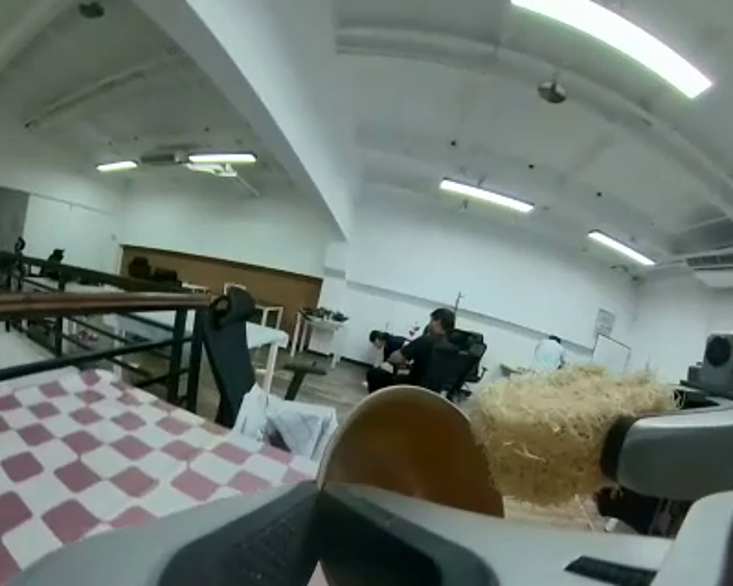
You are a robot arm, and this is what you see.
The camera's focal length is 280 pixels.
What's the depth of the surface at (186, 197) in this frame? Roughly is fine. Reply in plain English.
The image puts the surface at (186, 197) at a depth of 5.1 m.
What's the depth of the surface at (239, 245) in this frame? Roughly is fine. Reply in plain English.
The image puts the surface at (239, 245) at a depth of 5.1 m.
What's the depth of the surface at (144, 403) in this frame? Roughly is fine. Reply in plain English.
The image puts the surface at (144, 403) at a depth of 0.6 m.
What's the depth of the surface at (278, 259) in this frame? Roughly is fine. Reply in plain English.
The image puts the surface at (278, 259) at a depth of 5.1 m.
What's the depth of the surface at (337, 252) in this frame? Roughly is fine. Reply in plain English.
The image puts the surface at (337, 252) at a depth of 4.8 m.
